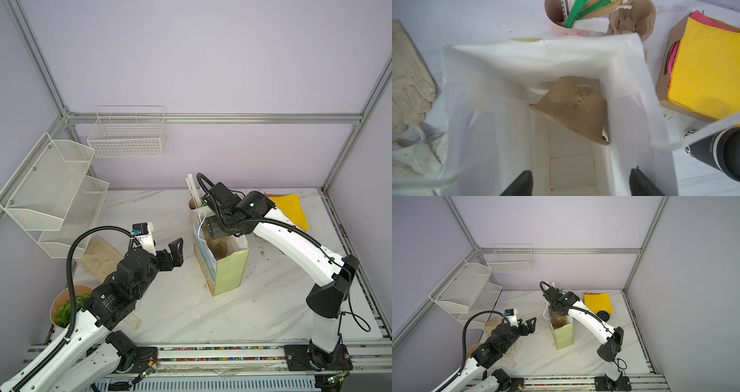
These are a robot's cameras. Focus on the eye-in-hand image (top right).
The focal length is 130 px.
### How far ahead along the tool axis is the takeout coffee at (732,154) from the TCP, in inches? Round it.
4 inches.

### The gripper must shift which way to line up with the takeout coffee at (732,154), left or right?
Right.

